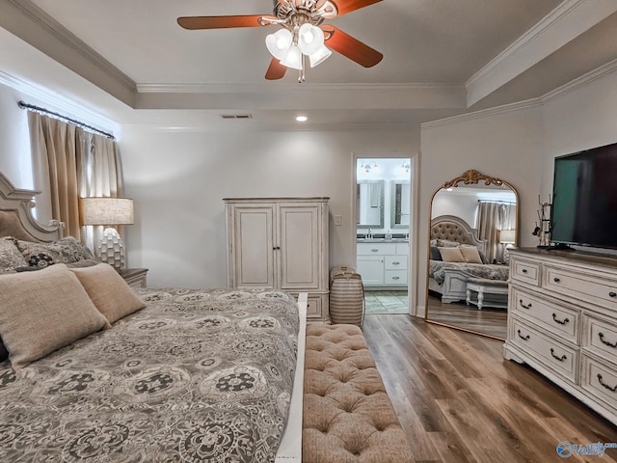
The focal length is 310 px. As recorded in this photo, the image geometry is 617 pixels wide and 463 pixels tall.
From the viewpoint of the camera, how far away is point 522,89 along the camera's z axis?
2756 millimetres

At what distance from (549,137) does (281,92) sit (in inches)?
106

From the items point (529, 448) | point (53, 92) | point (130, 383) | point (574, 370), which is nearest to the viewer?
point (130, 383)

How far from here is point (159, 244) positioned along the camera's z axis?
12.9 feet

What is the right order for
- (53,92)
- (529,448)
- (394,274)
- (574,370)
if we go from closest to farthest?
(529,448) → (574,370) → (53,92) → (394,274)

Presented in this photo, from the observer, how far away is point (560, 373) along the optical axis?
2.16m

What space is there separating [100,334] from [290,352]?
3.10ft

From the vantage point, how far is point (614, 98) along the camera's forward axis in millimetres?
2311

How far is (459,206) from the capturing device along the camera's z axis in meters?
3.53

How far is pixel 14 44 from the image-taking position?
6.46 ft

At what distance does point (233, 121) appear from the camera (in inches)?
142

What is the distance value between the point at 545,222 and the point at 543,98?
121 centimetres

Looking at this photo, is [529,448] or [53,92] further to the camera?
[53,92]

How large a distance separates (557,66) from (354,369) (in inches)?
105

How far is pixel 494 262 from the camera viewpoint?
3266mm

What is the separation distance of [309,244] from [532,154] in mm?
2508

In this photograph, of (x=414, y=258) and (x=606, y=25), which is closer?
(x=606, y=25)

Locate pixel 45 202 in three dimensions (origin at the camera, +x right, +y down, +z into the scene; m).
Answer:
(-2.40, -0.27, 2.79)

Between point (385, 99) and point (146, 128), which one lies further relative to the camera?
point (146, 128)

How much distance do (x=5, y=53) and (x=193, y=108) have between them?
4.59 feet

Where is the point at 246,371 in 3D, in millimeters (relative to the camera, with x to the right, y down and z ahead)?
(-227, 512, 1117)

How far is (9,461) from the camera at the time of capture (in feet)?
2.36

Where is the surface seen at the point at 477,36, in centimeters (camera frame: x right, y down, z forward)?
(126, -145, 227)
